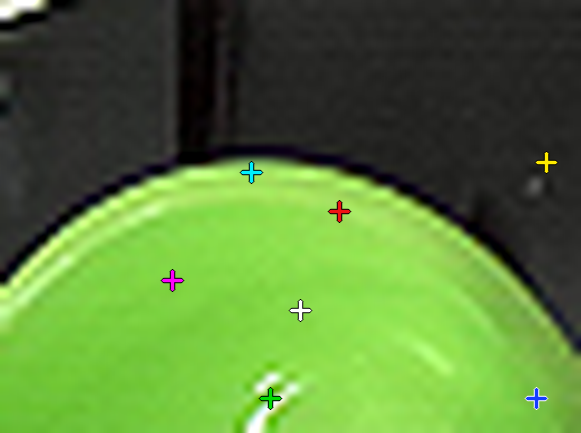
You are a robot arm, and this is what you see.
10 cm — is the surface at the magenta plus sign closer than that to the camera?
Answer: no
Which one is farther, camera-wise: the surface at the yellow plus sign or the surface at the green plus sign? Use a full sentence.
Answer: For the surface at the yellow plus sign versus the surface at the green plus sign, the deeper object is the surface at the yellow plus sign.
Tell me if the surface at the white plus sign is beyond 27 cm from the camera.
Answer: no
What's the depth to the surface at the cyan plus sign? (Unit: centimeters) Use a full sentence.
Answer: The distance between the camera and the surface at the cyan plus sign comes out to 15.7 cm.
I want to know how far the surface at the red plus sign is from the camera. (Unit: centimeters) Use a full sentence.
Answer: From where the picture was taken, the surface at the red plus sign is about 15.1 cm away.
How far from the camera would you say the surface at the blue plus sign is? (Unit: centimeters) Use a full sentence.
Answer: The picture puts the surface at the blue plus sign at a depth of 15.2 cm.
